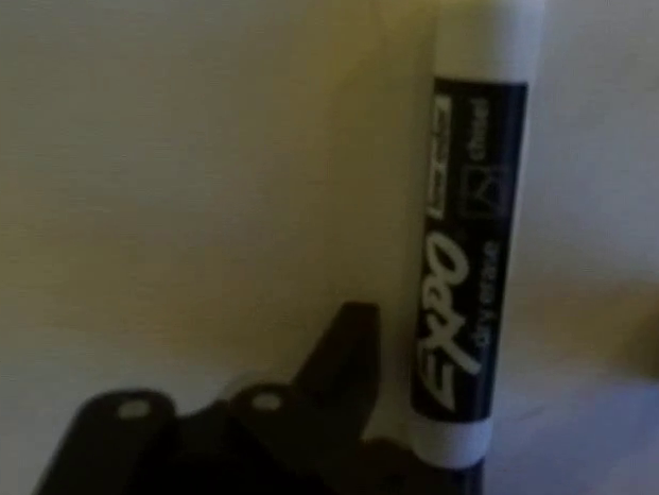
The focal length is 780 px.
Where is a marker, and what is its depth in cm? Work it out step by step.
Position in the image: (489, 22)
Endpoints: (426, 212), (512, 222)
Size in pixels = √((512 - 426)² + (222 - 212)²) = 87 px
Actual size ≈ 1.6 cm
Distance = focal length × actual size / size in pixels = 780 × 1.6 / 87 = 14.3 cm
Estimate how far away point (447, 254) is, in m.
0.142
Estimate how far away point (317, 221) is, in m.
0.153
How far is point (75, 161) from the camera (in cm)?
14.7
